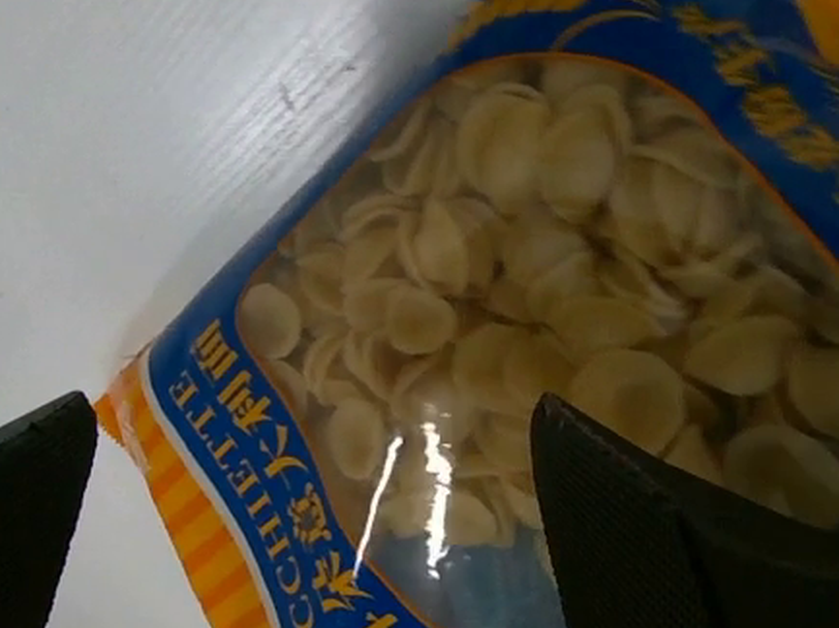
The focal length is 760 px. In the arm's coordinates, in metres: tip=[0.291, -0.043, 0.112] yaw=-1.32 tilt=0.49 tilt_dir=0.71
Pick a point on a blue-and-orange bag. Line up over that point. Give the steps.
Blue-and-orange bag: at (593, 295)
Spot straight below the gripper: (357, 311)
Offset right in the picture ≈ 0.053 m
Offset up in the picture ≈ 0.017 m
Picture right, in the arm's axes = (cos(yaw), sin(yaw)) = (cos(-1.32), sin(-1.32)) = (0.248, -0.969)
Picture up, in the arm's axes = (-sin(yaw), cos(yaw)) = (0.969, 0.248)
Move = offset right × picture right + offset up × picture up = 0.053 × (0.248, -0.969) + 0.017 × (0.969, 0.248) = (0.030, -0.047) m
Target = tip + move = (0.291, -0.043) + (0.030, -0.047) = (0.321, -0.090) m
Length of the move = √(0.030² + (-0.047)²) = 0.056 m
Lined up before the move (within 0.02 m)? 0.056 ≥ 0.02, so no
